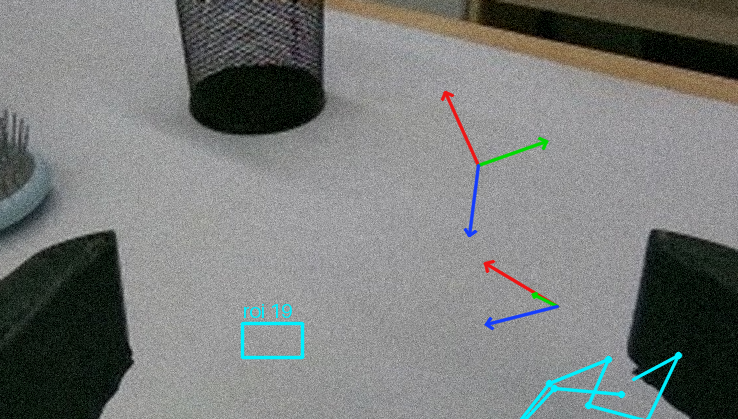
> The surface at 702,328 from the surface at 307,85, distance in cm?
Straight line: 26.4 centimeters.
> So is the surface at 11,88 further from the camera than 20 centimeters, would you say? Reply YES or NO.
YES.
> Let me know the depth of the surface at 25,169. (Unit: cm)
Roughly 24.8 centimeters.
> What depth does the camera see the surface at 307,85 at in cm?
The surface at 307,85 sits about 31.9 centimeters away.
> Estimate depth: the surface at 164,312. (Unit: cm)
It's roughly 21.0 centimeters from the lens.
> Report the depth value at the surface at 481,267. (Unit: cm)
Estimated at 23.8 centimeters.
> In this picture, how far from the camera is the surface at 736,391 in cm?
I'd estimate 7.8 centimeters.
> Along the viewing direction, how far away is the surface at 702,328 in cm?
That's 8.3 centimeters.
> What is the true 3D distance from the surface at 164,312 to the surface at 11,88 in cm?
About 24.4 centimeters, straight-line.
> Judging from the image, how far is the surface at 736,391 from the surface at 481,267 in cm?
My estimate is 16.0 centimeters.
